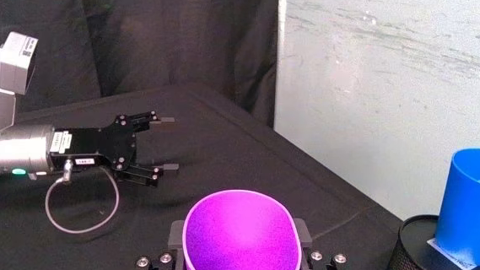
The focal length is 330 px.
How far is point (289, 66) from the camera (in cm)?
102.0
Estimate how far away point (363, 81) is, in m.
0.78
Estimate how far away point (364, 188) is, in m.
0.85
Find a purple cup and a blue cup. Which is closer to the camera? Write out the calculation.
Purple cup: pixel (241, 244), depth ≈ 16.7 cm
Blue cup: pixel (461, 224), depth ≈ 26.0 cm
Depths: 16.7 < 26.0
Closer: purple cup
